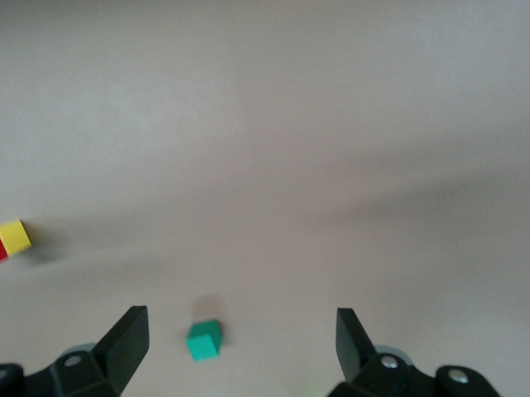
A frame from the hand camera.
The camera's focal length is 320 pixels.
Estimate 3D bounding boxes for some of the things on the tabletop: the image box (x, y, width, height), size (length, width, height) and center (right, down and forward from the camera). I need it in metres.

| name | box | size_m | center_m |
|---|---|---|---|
| teal cube | [186, 319, 36, 42] | [0.057, 0.053, 0.043] | [-0.111, 0.266, 0.601] |

